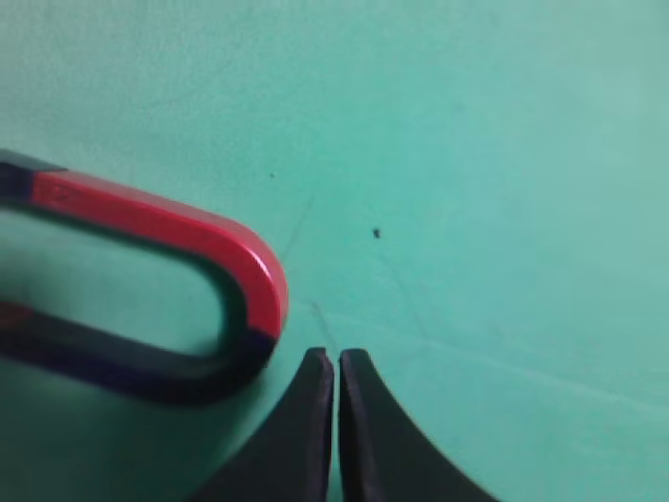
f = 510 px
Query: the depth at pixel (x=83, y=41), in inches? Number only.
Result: 7.8
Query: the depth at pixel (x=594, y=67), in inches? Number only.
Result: 7.7
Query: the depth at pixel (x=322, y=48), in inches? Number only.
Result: 7.7
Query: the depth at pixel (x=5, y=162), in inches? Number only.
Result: 7.3
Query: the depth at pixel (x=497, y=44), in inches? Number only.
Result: 7.6
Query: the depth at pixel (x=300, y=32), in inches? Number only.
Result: 7.7
